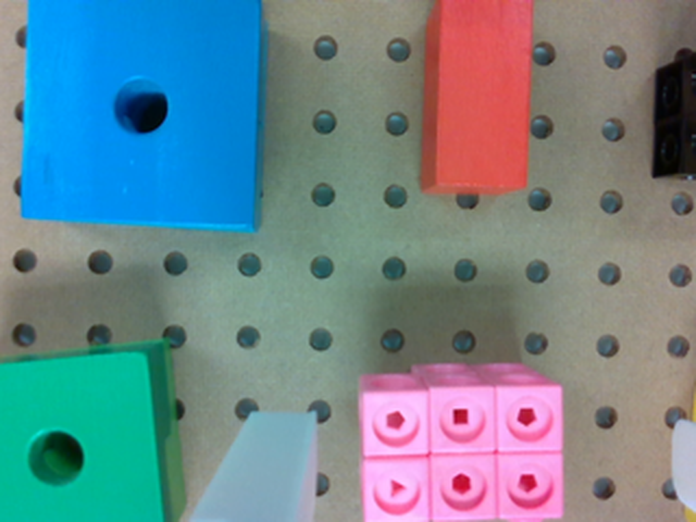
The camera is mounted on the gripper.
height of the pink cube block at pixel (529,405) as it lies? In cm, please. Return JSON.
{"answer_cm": 4.0}
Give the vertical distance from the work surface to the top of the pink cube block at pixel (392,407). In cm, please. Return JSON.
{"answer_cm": 4.0}
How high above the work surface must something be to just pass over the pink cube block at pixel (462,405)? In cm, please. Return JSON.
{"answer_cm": 4.0}
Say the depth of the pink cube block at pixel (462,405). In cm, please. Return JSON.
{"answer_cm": 19.7}
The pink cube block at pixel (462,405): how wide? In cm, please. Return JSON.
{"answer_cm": 1.9}
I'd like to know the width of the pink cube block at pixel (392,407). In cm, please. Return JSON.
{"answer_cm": 1.9}
